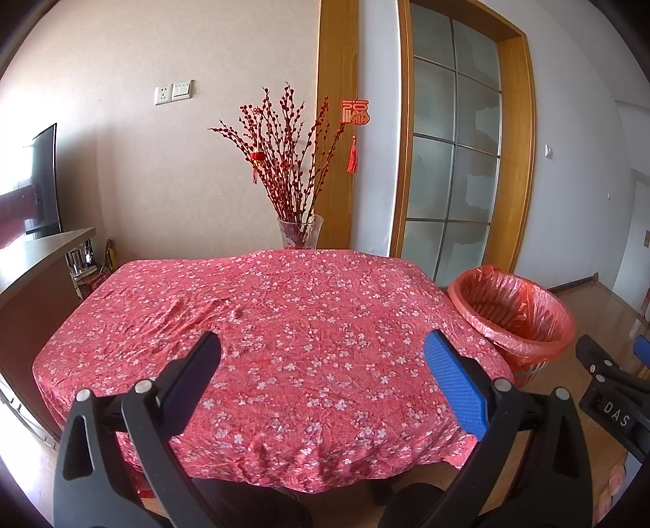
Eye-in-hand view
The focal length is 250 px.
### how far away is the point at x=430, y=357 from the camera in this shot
About 105 millimetres.

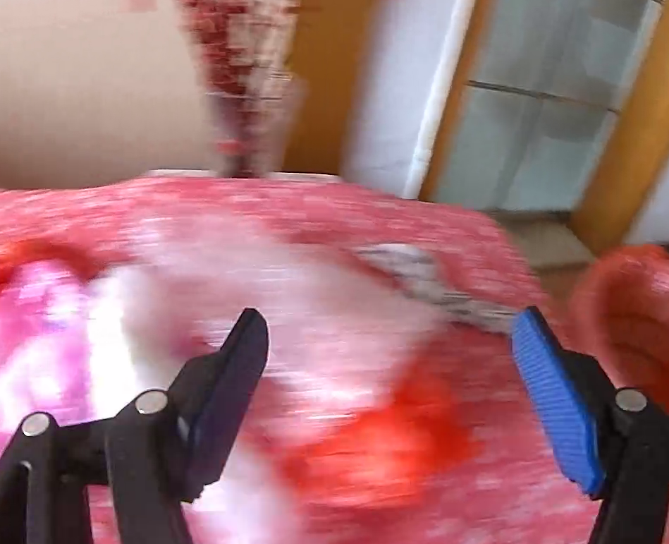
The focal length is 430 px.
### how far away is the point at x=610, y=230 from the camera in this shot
About 1494 millimetres.

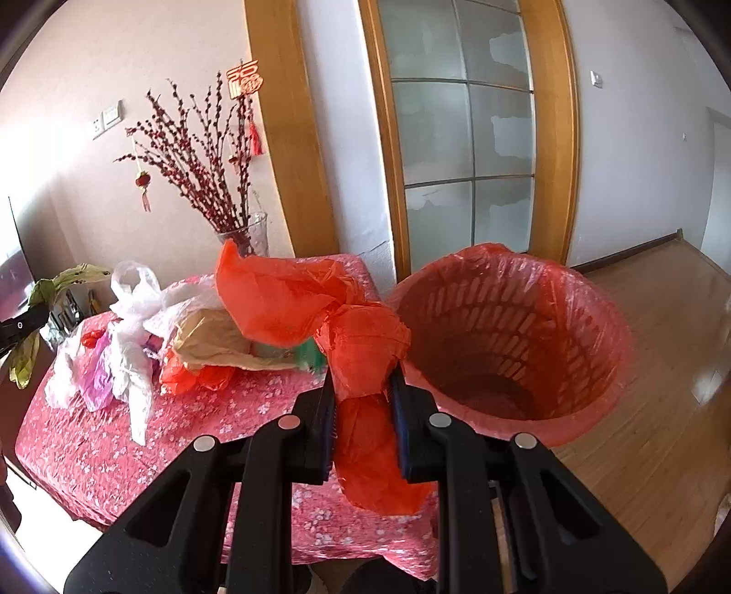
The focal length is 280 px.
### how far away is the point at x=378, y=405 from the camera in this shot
About 97 millimetres.

